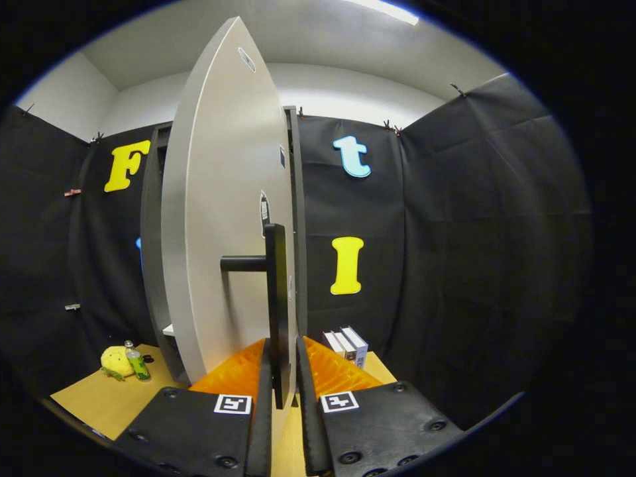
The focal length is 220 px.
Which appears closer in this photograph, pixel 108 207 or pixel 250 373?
pixel 250 373

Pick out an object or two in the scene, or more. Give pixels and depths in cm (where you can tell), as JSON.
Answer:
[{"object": "small green bottle", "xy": [138, 363], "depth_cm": 39.0}, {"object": "grey shoe cabinet door", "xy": [224, 218]}, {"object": "wooden table", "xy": [98, 401]}, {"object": "black bar handle", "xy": [277, 305]}]

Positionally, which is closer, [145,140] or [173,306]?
[173,306]

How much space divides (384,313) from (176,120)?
3.567ft

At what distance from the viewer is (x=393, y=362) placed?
0.917 metres

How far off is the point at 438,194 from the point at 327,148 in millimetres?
556

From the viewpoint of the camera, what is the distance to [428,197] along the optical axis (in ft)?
2.905

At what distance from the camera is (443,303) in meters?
0.761

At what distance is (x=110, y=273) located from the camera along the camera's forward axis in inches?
24.27

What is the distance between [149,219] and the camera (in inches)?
13.43

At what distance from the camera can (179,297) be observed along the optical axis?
0.083 m

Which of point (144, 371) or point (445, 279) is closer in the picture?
point (144, 371)

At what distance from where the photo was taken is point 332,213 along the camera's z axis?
93.2cm

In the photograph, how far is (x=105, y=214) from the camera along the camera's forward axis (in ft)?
2.049

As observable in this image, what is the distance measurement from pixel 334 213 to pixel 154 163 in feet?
2.383

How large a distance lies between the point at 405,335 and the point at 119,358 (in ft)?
3.985

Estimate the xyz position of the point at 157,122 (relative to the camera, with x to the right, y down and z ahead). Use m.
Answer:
(-0.806, -0.738, 0.752)

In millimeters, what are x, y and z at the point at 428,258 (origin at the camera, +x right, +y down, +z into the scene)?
(494, 95, 875)
